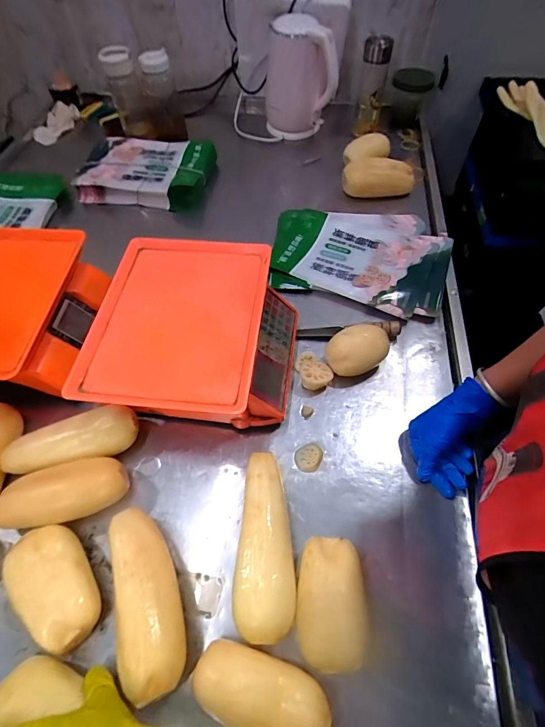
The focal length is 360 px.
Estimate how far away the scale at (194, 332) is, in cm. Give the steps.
Opposite edges: (64, 384), (292, 382)
True size ≈ 35.3 cm
Size in pixels = √((292 - 64)² + (384 - 382)²) = 228 px
Depth = focal length · true size / size in pixels = 360 · 35.3 / 228 = 55.7 cm
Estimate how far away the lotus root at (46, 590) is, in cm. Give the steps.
Opposite edges: (25, 533), (81, 643)
True size ≈ 14.7 cm
Size in pixels = √((81 - 25)² + (643 - 533)²) = 123 px
Depth = focal length · true size / size in pixels = 360 · 14.7 / 123 = 43.0 cm
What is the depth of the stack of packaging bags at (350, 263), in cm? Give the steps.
Opposite edges: (274, 240), (446, 275)
True size ≈ 35.9 cm
Size in pixels = √((446 - 274)² + (275 - 240)²) = 176 px
Depth = focal length · true size / size in pixels = 360 · 35.9 / 176 = 73.4 cm
